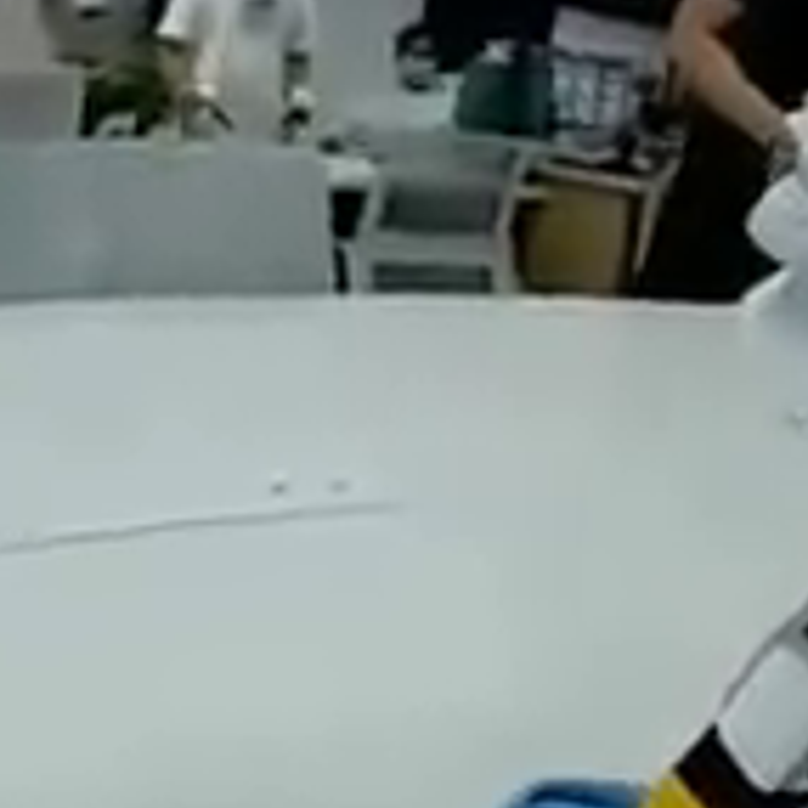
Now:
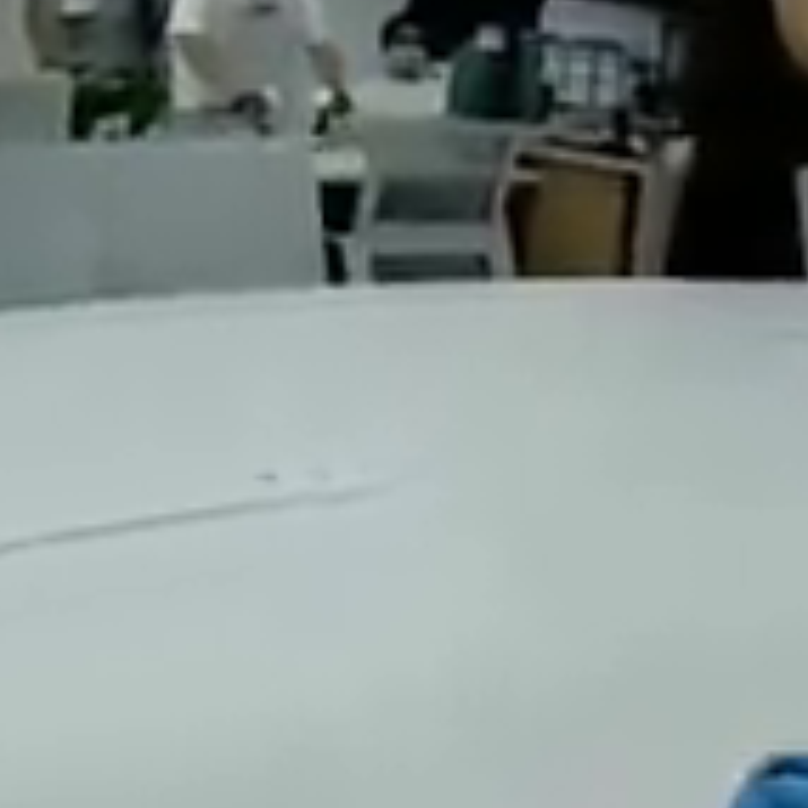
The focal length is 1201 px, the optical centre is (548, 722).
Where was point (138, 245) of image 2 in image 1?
[145, 244]
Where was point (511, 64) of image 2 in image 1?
[520, 79]
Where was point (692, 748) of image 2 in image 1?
hidden
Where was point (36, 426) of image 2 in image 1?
[39, 421]
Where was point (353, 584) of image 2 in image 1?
[360, 596]
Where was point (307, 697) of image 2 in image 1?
[315, 709]
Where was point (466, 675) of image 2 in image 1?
[475, 693]
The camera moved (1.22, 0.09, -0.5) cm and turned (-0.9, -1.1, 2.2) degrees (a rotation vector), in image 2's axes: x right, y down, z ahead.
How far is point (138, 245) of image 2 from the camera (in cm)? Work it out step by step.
In image 1: (145, 244)
Lens distortion: too large to triangulate
Depth ≈ 117.7 cm
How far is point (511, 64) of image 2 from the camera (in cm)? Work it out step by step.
In image 1: (520, 79)
Lens distortion: too large to triangulate
Depth ≈ 416.0 cm
